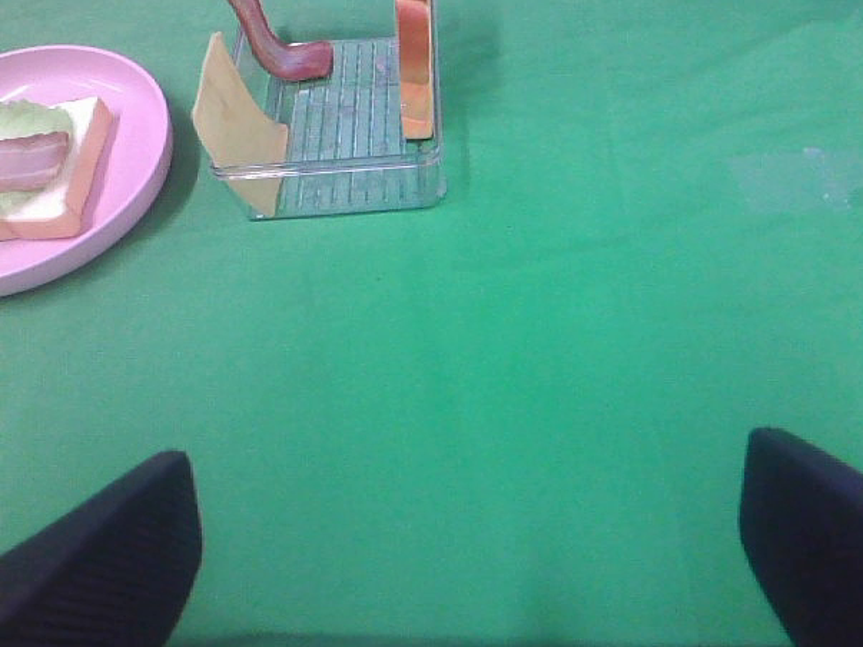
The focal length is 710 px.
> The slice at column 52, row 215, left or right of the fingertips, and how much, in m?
0.229 metres to the left
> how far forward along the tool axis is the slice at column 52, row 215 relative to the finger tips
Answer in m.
around 0.314 metres
